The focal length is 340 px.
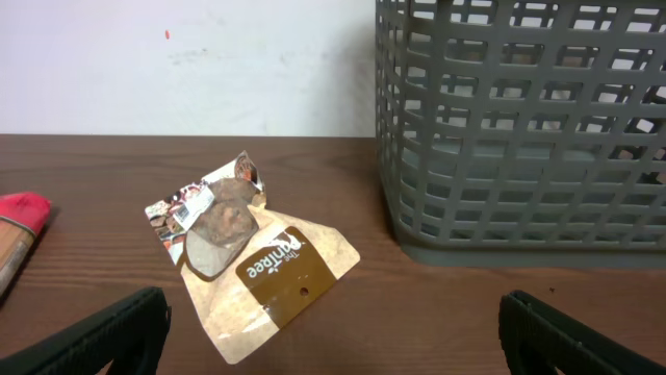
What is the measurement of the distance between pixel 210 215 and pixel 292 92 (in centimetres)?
29.0

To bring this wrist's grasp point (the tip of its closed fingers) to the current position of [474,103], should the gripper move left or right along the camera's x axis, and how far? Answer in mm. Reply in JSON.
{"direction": "right", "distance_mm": 96}

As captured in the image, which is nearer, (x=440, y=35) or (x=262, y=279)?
(x=440, y=35)

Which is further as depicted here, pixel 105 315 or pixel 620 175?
pixel 620 175

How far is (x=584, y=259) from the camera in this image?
13.45 inches

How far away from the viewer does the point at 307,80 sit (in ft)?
1.858

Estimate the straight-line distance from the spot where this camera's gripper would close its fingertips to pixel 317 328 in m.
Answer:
0.202

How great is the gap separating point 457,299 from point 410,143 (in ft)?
0.503

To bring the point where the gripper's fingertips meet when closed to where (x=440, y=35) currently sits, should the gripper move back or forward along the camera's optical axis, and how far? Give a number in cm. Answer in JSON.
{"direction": "forward", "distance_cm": 12.0}

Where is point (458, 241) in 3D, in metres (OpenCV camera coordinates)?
(0.114, 0.049, 0.312)

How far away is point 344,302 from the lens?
0.992 feet

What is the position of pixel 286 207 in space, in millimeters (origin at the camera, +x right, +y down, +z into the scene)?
(-61, 25, 425)

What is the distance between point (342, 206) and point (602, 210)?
0.264 meters

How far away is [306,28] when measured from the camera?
1.722 ft

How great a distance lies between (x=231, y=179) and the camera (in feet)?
1.250

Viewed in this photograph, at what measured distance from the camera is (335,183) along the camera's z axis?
480mm

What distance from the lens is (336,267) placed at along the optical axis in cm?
31.8

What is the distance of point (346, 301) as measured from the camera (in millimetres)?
304

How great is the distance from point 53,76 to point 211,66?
254 mm

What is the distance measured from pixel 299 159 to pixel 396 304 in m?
0.301

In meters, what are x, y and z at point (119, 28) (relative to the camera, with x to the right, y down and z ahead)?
(-0.330, -0.243, 0.510)

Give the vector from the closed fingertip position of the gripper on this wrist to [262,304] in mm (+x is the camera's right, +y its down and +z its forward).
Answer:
(-59, 62, 181)

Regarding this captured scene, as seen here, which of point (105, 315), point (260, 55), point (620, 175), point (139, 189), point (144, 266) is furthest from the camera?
point (260, 55)

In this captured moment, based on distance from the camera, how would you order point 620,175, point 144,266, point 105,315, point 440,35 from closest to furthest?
point 105,315 < point 440,35 < point 620,175 < point 144,266

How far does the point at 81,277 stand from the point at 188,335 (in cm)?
13.3

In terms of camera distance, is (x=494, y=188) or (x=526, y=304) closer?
(x=526, y=304)

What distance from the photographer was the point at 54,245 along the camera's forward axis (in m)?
0.348
